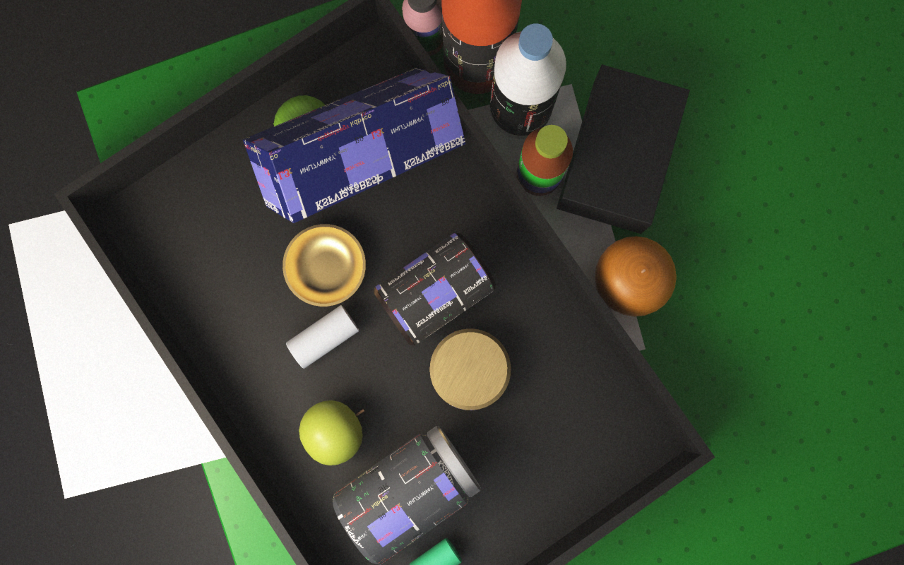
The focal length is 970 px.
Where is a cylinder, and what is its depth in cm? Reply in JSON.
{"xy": [322, 337], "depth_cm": 102.0}
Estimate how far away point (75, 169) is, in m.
1.732
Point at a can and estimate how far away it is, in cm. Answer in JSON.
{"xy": [435, 288], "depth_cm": 98.5}
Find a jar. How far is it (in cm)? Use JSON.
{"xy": [405, 496], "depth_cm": 94.9}
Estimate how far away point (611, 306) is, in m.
1.016
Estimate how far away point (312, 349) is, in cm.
102.0
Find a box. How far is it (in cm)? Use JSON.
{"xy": [355, 143], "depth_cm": 95.6}
